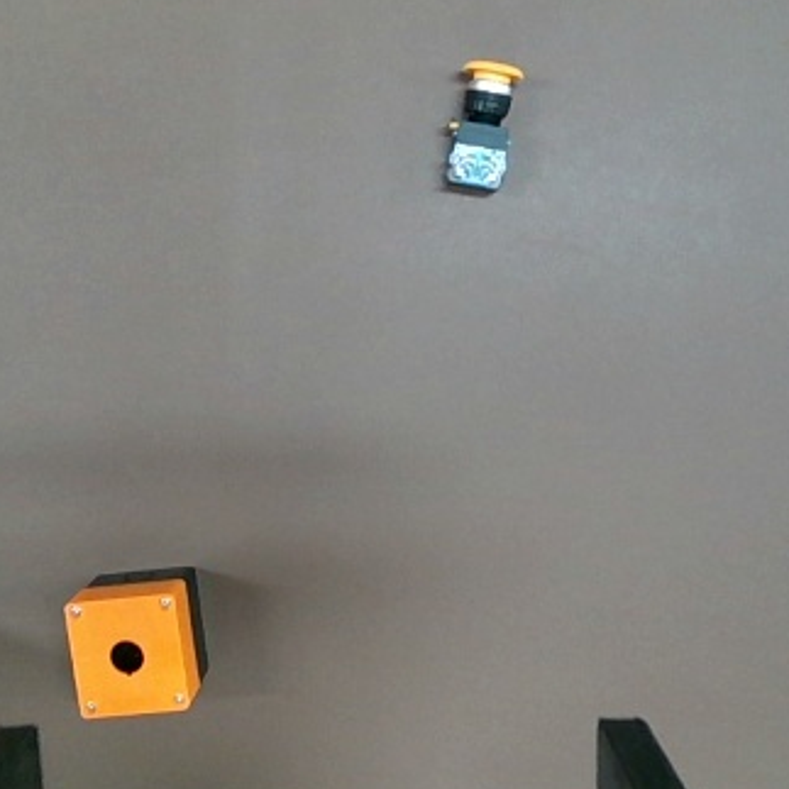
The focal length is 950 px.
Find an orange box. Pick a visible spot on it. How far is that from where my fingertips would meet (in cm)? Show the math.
Where the fingertips would meet: pixel (319, 738), depth ≈ 16.4 cm
Orange box: pixel (135, 624), depth ≈ 60.1 cm
Forward = object depth - fingertip depth = 60.1 - 16.4 = 43.7 cm
Right of the fingertips ≈ -14.6 cm
Down from the fingertips ≈ 8.6 cm
Distance = √(forward² + right² + down²) = √(43.7² + (-14.6)² + 8.6²) = 46.9 cm
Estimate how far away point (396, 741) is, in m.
0.668
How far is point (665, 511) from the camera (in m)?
0.644
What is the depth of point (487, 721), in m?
0.665
